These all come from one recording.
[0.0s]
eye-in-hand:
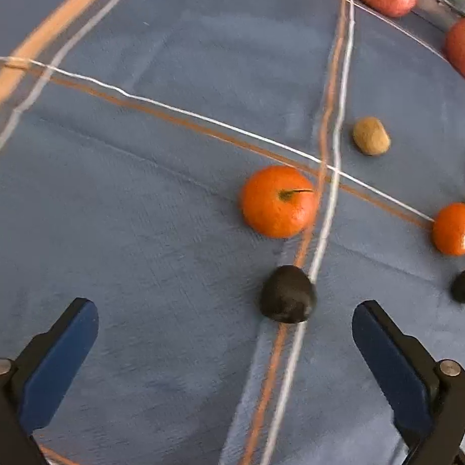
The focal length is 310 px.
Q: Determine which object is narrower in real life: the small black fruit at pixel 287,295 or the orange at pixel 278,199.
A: small black fruit
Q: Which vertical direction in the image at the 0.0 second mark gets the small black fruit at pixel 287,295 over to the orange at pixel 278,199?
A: up
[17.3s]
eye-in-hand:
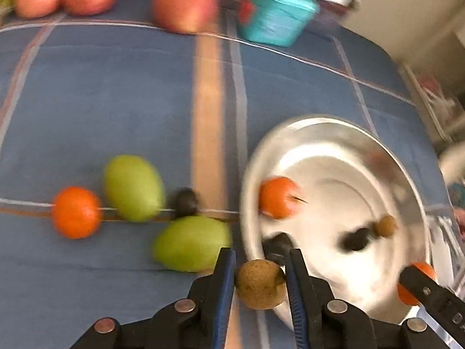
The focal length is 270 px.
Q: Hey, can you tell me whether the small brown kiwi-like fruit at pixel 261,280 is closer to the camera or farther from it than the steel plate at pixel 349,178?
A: closer
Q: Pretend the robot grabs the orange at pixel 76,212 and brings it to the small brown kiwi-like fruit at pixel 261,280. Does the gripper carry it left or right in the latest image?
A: right
